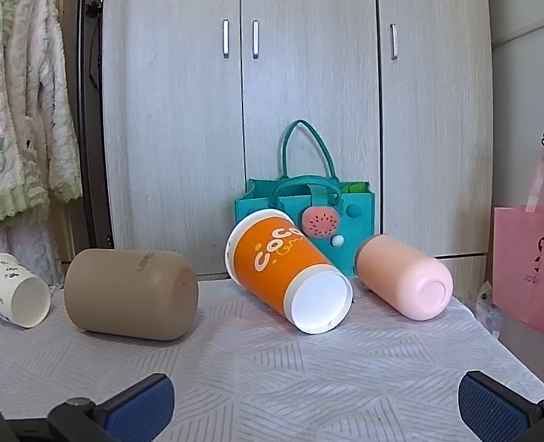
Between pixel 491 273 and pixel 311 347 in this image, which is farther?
pixel 491 273

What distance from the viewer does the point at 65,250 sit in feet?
3.85

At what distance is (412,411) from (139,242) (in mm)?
947

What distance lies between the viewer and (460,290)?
3.971ft

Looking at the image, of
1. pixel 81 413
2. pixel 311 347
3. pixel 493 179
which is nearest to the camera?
pixel 81 413

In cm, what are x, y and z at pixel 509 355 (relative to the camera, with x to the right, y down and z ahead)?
(19.0, 10.4, 30.5)

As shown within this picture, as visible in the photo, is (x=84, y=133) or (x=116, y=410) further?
(x=84, y=133)

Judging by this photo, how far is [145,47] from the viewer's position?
1.01 m

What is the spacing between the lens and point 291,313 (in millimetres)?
356

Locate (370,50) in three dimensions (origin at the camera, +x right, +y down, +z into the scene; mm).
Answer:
(242, -446, 1065)

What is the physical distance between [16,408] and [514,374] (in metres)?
0.36

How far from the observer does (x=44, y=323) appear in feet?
1.30

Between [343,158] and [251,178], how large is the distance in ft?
0.79

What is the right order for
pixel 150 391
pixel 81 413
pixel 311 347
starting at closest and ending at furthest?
pixel 81 413, pixel 150 391, pixel 311 347

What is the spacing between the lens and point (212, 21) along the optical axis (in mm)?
1016

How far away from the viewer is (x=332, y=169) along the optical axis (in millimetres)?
1074

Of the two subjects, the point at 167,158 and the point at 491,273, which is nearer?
the point at 167,158

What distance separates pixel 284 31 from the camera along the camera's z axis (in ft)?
3.40

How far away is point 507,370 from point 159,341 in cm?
28.3

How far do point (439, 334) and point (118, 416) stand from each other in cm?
32.4

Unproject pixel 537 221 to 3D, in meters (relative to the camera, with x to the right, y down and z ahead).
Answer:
(0.582, -0.015, 0.854)

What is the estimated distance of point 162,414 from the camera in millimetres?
113

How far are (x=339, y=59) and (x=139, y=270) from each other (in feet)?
2.92
